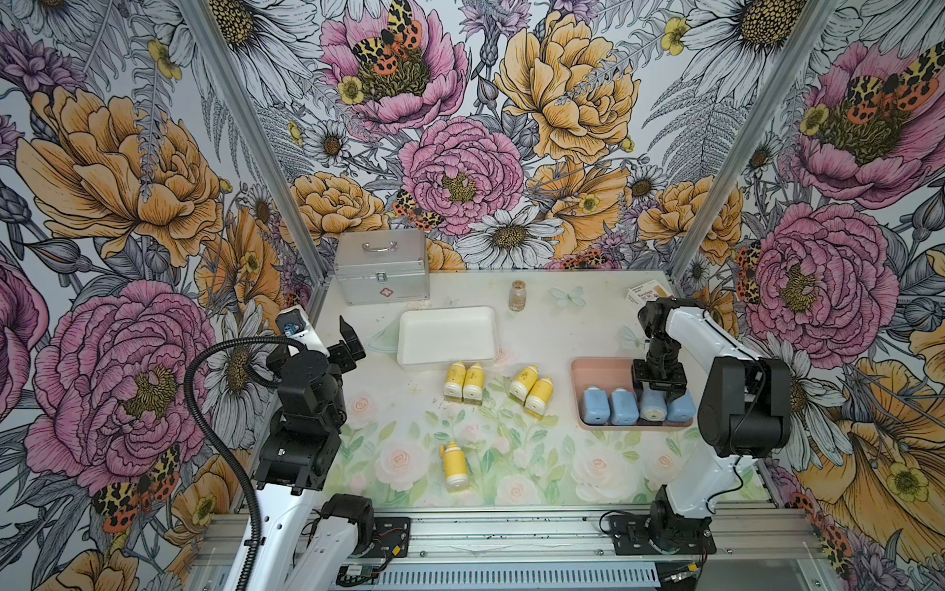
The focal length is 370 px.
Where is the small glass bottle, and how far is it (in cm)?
(517, 295), 111.1 cm
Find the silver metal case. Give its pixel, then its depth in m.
(370, 267), 1.058 m
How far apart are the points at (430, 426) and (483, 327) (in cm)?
32.8
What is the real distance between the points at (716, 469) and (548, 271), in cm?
83.1
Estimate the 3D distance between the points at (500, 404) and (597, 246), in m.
0.606
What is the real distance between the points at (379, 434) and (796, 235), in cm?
102.8
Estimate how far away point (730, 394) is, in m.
0.499
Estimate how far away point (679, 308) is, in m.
0.679
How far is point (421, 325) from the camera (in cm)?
111.3
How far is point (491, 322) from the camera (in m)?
1.102
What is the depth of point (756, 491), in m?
0.816
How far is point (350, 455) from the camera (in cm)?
86.2
